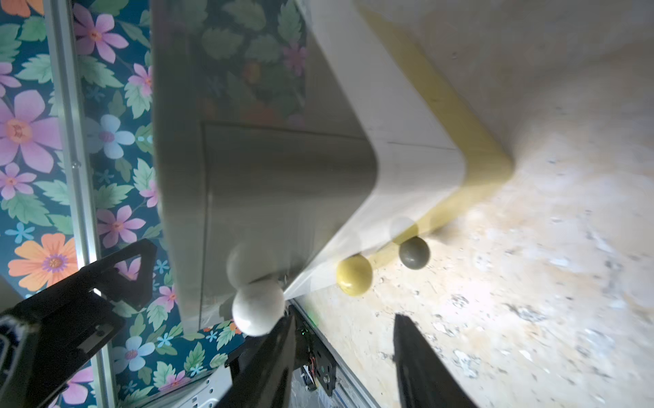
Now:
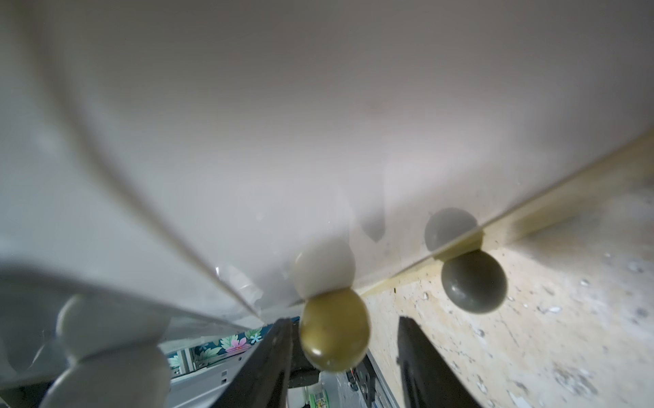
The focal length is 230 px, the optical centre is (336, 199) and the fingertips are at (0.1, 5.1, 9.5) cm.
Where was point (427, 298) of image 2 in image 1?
[383, 281]
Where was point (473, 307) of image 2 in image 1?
[415, 266]
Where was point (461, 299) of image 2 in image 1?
[411, 262]
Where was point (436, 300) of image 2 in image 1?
[389, 281]
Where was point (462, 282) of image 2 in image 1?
[411, 251]
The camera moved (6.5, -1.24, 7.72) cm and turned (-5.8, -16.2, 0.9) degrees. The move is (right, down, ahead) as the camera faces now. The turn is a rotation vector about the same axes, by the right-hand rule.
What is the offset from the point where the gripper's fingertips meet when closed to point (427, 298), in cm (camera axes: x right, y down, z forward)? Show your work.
In image 1: (383, 281)
Lens distortion: small
Corrected for the turn = (383, 281) rotated by (5.8, 16.2, -0.9) degrees = (455, 261)
Parallax in y = 261 − 298 = -37 px
Pixels from centre = 261 − 199 = 62 px
Depth = (focal length × move down − pixels from centre × move ahead) ÷ parallax = (230 × (-1.24) − 62 × 7.72) ÷ (-37) = (-285.2 − 478.64) ÷ (-37) = -763.84 ÷ (-37) = 20.6 cm
Right of the camera ≈ 8.2 cm
Down from the camera ≈ 8.3 cm
From the fingertips = (right, down, depth) − fingertips = (8.2, 8.3, 20.6) − (0.1, 5.1, 9.5) = (8.1, 3.2, 11.1) cm
Would closing now pinch that exact spot? no
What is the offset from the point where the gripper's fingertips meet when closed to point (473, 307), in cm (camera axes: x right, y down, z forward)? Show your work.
In image 1: (415, 266)
Lens distortion: small
Corrected for the turn = (415, 266) rotated by (5.8, 16.2, -0.9) degrees = (496, 248)
Parallax in y = 248 − 307 = -59 px
Pixels from centre = 248 − 199 = 49 px
Depth = (focal length × move down − pixels from centre × move ahead) ÷ parallax = (230 × (-1.24) − 49 × 7.72) ÷ (-59) = (-285.2 − 378.28) ÷ (-59) = -663.48 ÷ (-59) = 11.2 cm
Right of the camera ≈ 6.7 cm
Down from the camera ≈ 5.0 cm
From the fingertips = (right, down, depth) − fingertips = (6.7, 5.0, 11.2) − (0.1, 5.1, 9.5) = (6.6, -0.1, 1.7) cm
Would closing now pinch that exact spot? no
